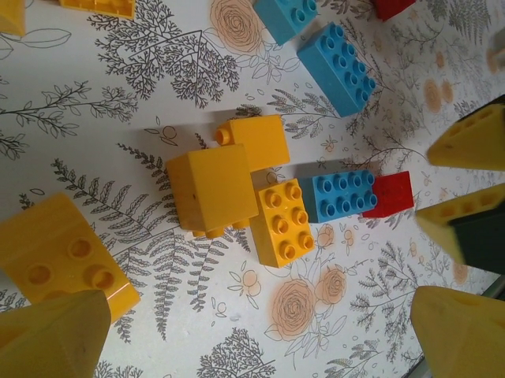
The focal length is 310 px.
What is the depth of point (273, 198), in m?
0.181
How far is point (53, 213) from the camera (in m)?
0.123
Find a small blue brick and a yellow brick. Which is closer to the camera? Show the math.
Small blue brick: at (328, 58), depth ≈ 22.1 cm
Yellow brick: at (281, 230), depth ≈ 18.4 cm
Depths: 18.4 < 22.1
Answer: yellow brick
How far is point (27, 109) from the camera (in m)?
0.133
